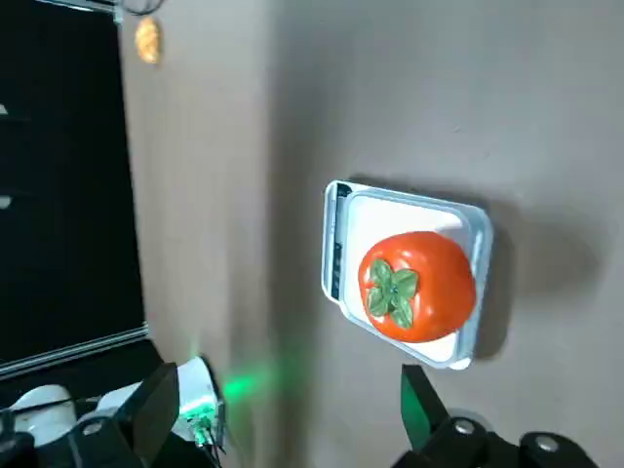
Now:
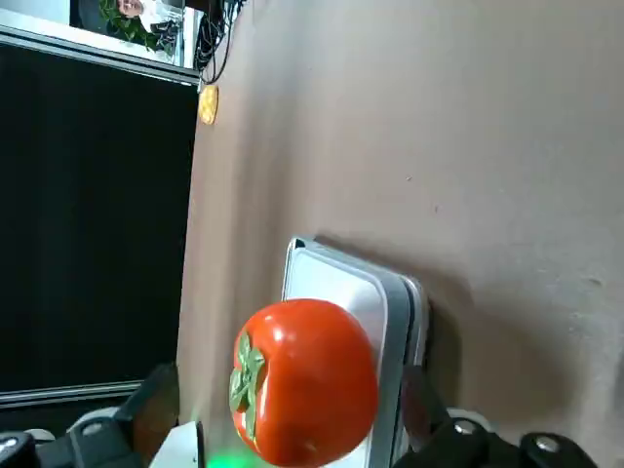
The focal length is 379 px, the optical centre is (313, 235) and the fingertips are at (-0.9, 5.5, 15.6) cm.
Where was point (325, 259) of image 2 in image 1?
[392, 199]
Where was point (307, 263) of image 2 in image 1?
[373, 203]
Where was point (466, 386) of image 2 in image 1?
[519, 276]
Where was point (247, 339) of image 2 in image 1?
[386, 265]
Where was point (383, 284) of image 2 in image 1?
[464, 213]
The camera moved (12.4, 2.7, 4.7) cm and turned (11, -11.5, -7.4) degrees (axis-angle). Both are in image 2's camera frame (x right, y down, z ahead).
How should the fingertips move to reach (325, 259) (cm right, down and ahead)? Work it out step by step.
Same point in image 1: (392, 199)
Lens distortion: small
With the camera's turn undone = (392, 199) rotated by (-11, 11.5, 7.4) degrees = (476, 288)
Disparity in x = 476 − 325 = 151 px
Pixels from centre = 476 − 313 = 163 px
Depth = (focal length × move right − pixels from centre × move ahead) ÷ disparity = (379 × 12.4 − 163 × 4.7) ÷ 151 = (4699.6 − 766.1) ÷ 151 = 3933.5 ÷ 151 = 26.0 cm
Right of the camera = (x − centre x) × depth ÷ focal length = (325 − 313) × 26.0 ÷ 379 = 0.8 cm
Down from the camera = (y − centre y) × depth ÷ focal length = (259 − 235) × 26.0 ÷ 379 = 1.6 cm
Offset = (right, down, depth) − fingertips = (0.8, 1.6, 26.0) − (-0.9, 5.5, 15.6) = (1.7, -3.9, 10.4) cm
Between the fingers? no
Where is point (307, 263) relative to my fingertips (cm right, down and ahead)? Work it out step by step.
Same point in image 1: (373, 203)
Lens distortion: small
With the camera's turn undone = (373, 203) rotated by (-11, 11.5, 7.4) degrees = (454, 290)
Disparity in x = 454 − 307 = 147 px
Pixels from centre = 454 − 313 = 141 px
Depth = (focal length × move right − pixels from centre × move ahead) ÷ disparity = (379 × 12.4 − 141 × 4.7) ÷ 147 = (4699.6 − 662.7) ÷ 147 = 4036.9 ÷ 147 = 27.5 cm
Right of the camera = (x − centre x) × depth ÷ focal length = (307 − 313) × 27.5 ÷ 379 = -0.4 cm
Down from the camera = (y − centre y) × depth ÷ focal length = (263 − 235) × 27.5 ÷ 379 = 2.0 cm
Offset = (right, down, depth) − fingertips = (-0.4, 2.0, 27.5) − (-0.9, 5.5, 15.6) = (0.5, -3.5, 11.9) cm
Between the fingers? no
